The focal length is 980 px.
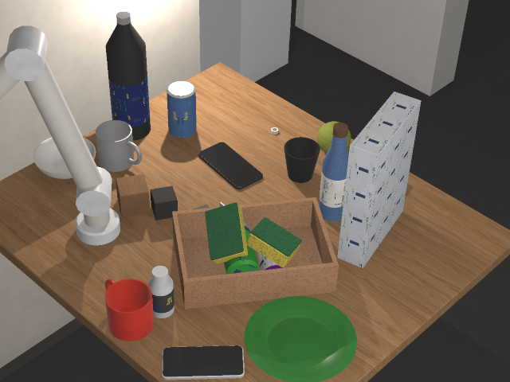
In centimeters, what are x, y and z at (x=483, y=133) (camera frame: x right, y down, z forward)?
(80.7, -20.4, 345.2)

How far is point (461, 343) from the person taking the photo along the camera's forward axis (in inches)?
107.30

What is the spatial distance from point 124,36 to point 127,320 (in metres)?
0.66

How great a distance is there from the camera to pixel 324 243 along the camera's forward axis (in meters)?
1.95

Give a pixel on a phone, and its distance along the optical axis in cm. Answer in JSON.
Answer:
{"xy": [202, 362], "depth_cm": 178.2}

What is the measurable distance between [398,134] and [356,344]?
405 mm

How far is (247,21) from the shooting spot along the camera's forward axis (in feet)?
11.29

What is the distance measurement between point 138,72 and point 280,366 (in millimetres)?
763

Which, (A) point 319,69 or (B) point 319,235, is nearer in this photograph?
(B) point 319,235

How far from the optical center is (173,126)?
7.451ft

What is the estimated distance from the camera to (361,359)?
5.926ft

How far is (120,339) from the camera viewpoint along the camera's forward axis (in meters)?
1.83

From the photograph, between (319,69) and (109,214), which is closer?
(109,214)

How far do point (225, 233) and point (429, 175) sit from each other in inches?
59.42

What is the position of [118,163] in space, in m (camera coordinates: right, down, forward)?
(-0.305, -0.061, 2.179)

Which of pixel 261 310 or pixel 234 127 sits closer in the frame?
pixel 261 310

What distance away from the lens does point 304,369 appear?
1.78 metres

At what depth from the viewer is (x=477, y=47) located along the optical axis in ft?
12.70
